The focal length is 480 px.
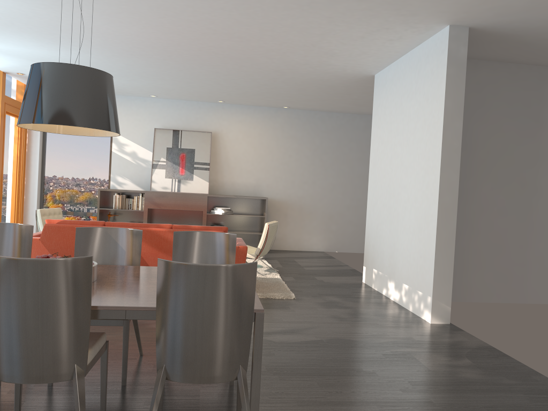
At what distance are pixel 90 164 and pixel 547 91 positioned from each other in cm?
843

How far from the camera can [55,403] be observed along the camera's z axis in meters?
2.79

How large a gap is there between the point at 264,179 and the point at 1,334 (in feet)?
28.0

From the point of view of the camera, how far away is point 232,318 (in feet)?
7.30

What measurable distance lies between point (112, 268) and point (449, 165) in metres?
3.53

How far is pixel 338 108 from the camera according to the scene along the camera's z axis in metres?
10.1

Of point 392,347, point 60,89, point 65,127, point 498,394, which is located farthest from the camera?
point 392,347

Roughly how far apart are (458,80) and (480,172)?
65.4 inches

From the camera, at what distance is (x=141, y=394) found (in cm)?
298

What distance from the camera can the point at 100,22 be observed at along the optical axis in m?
5.47

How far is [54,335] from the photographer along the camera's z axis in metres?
2.13

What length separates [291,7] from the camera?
15.5ft

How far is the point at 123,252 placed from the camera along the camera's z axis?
11.8 feet

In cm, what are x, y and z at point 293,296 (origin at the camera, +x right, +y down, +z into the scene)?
(24, 113, 588)

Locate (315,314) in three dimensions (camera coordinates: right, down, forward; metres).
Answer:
(0.45, 1.18, 5.17)

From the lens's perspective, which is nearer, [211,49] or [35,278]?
[35,278]

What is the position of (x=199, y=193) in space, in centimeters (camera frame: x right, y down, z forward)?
(-157, -26, 996)

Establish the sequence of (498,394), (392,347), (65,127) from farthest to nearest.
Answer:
(392,347) > (498,394) > (65,127)

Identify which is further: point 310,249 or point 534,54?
point 310,249

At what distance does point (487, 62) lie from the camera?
6.13m

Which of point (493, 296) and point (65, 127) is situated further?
point (493, 296)

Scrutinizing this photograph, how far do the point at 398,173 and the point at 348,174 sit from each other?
4.67 metres

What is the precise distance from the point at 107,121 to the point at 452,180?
144 inches
